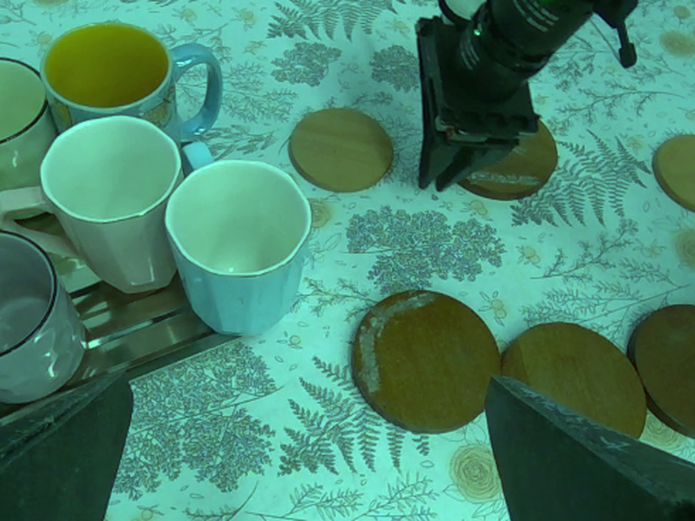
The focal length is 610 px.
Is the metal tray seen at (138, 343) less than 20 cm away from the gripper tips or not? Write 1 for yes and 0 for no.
0
